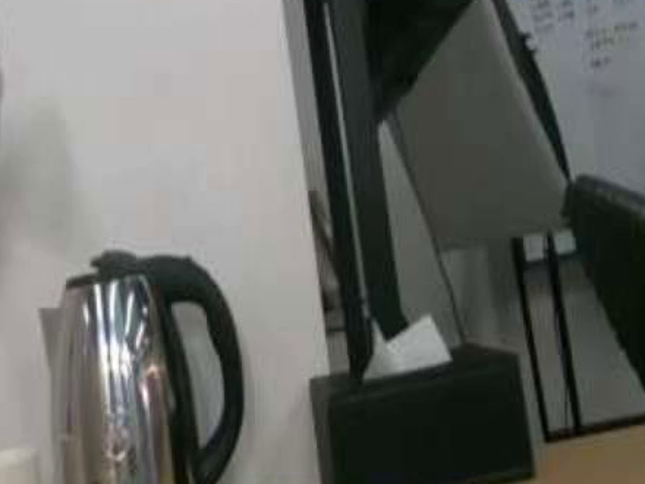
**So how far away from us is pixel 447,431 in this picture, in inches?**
About 30.4 in.

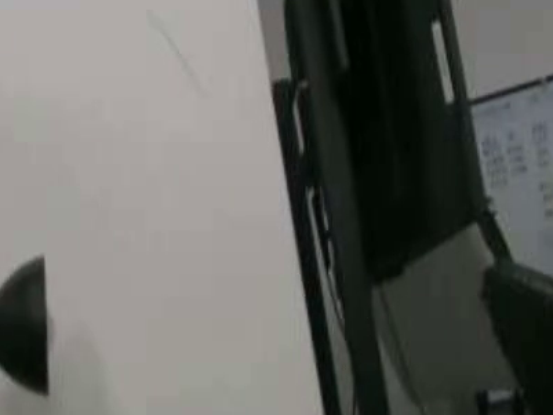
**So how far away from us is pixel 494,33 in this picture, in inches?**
About 122.0 in.

